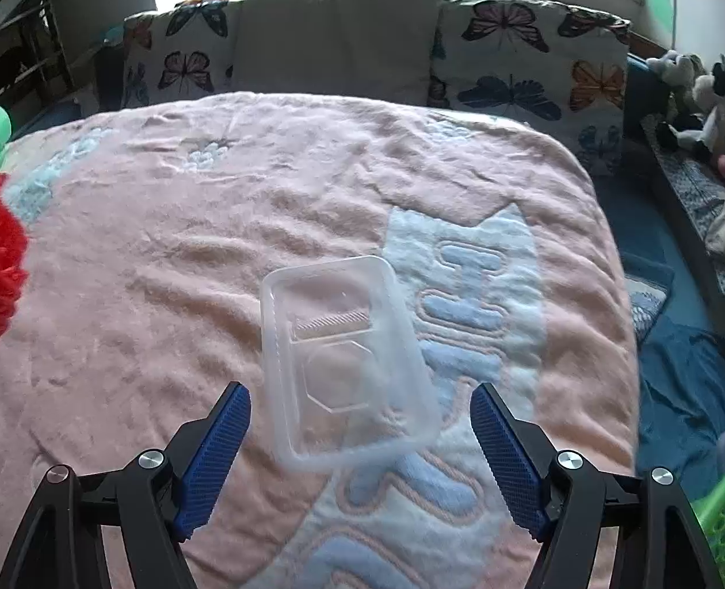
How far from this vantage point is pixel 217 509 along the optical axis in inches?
4.55

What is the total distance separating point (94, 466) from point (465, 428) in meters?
0.176

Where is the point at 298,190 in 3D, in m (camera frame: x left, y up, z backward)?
(0.044, 0.071, -0.232)

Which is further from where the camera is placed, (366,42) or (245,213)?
(366,42)

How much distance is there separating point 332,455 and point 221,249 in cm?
13.4

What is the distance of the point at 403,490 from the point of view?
123mm

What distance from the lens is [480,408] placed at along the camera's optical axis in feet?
0.348

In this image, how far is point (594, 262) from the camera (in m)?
0.193

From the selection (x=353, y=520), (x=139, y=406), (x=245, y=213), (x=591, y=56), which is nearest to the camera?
(x=353, y=520)

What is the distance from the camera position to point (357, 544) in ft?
0.361

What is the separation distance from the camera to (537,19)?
1.971 ft

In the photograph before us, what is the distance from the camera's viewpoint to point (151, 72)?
0.841 metres

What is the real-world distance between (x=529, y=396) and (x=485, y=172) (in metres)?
0.174

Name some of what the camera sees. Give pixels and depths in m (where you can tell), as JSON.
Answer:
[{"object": "clear plastic tray", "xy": [346, 361]}, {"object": "plain cushion", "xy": [334, 33], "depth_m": 0.738}]

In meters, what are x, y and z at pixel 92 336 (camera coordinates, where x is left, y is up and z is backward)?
(0.158, -0.025, -0.163)

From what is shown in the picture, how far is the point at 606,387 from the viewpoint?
14.1cm

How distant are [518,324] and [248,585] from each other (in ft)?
0.564

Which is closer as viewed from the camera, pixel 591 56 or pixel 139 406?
pixel 139 406
